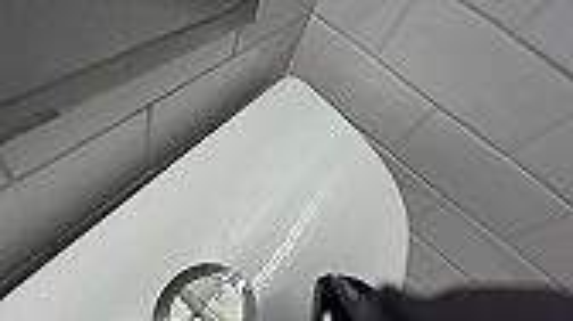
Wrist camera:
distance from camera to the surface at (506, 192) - 342 mm.
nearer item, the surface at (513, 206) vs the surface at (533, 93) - The surface at (533, 93).
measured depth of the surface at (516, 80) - 293 mm.
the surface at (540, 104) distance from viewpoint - 289 mm.
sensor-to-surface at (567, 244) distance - 321 mm.
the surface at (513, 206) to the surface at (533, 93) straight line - 128 mm.
